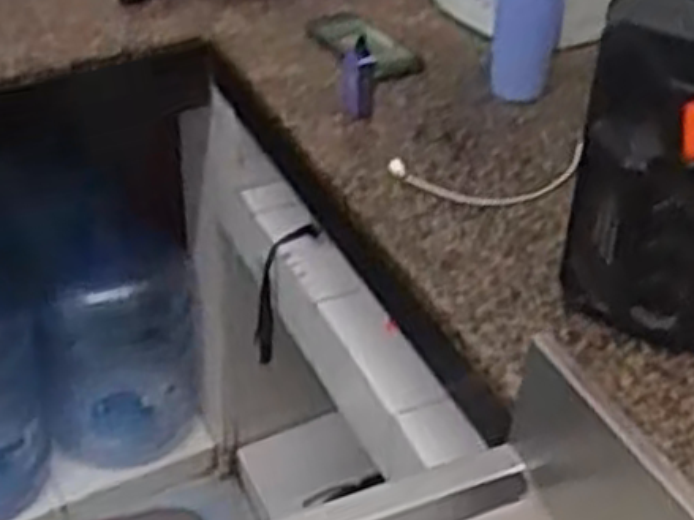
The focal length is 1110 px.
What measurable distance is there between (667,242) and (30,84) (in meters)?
0.854

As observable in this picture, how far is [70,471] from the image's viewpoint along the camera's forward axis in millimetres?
1863

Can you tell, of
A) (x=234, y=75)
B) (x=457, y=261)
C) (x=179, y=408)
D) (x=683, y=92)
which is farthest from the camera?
(x=179, y=408)

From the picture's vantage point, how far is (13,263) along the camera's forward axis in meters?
1.688

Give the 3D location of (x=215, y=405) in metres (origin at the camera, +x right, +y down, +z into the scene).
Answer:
(-0.220, 0.243, 1.876)

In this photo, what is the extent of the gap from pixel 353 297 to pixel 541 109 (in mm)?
304

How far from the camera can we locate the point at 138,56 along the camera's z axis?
1.439m

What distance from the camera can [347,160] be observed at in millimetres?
1176

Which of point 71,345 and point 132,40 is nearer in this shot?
point 132,40

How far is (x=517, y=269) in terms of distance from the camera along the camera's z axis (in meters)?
1.025

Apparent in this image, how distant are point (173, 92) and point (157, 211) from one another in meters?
0.237

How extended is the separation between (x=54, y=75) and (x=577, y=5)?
67.4cm

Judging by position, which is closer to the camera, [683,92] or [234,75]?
[683,92]

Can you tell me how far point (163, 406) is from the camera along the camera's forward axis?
1844 millimetres

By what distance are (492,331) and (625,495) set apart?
0.600ft

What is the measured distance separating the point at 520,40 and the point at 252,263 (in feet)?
1.610

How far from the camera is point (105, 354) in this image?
69.16 inches

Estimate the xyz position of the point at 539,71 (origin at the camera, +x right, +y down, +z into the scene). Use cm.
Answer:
(22.8, -22.2, 131.3)

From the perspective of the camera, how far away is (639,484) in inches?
32.86

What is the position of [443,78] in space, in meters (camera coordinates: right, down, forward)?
(0.116, -0.219, 1.338)

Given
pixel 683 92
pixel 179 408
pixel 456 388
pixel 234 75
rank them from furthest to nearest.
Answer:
pixel 179 408 → pixel 234 75 → pixel 456 388 → pixel 683 92

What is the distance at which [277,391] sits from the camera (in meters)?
1.891

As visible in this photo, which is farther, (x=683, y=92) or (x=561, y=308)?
(x=561, y=308)
